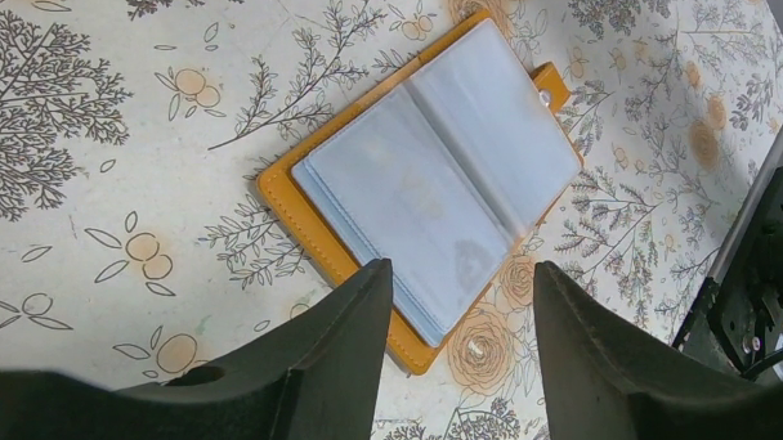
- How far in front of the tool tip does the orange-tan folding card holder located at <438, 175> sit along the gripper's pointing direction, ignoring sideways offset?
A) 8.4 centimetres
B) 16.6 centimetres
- A) 8.4 centimetres
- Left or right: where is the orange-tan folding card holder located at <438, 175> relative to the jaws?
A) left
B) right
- A) left
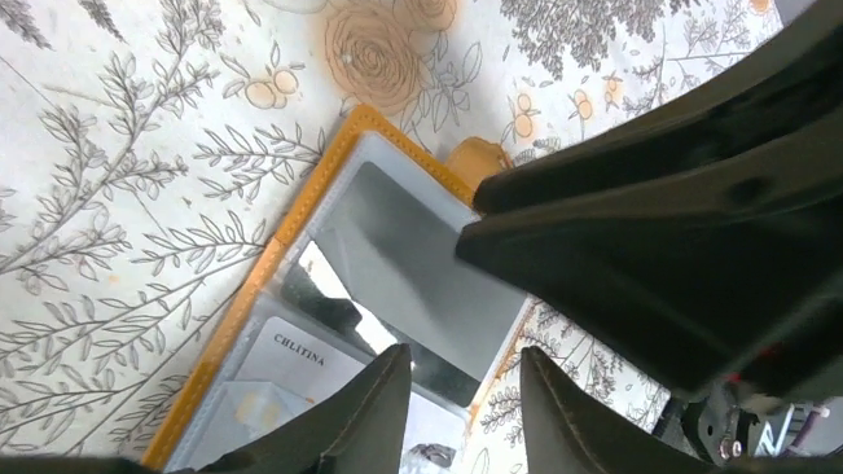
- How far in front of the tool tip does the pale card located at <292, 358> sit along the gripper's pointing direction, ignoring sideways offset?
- 1.0 centimetres
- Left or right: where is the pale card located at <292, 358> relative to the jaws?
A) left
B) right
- A) left
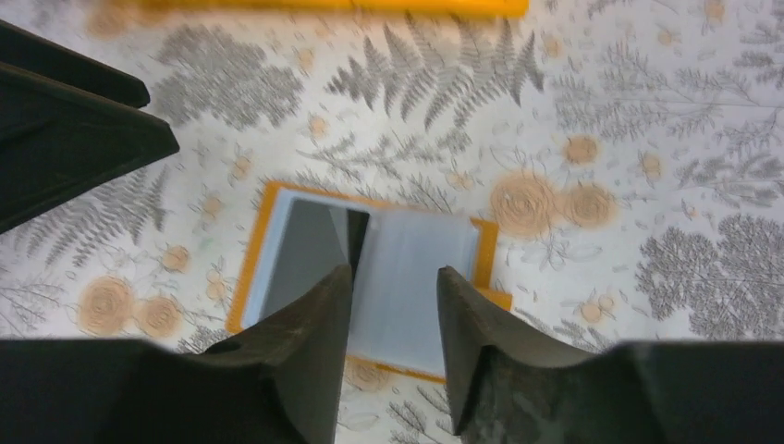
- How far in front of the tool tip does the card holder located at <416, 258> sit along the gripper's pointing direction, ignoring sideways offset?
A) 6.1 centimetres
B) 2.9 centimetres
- A) 6.1 centimetres
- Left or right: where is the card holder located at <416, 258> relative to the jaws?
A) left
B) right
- B) right
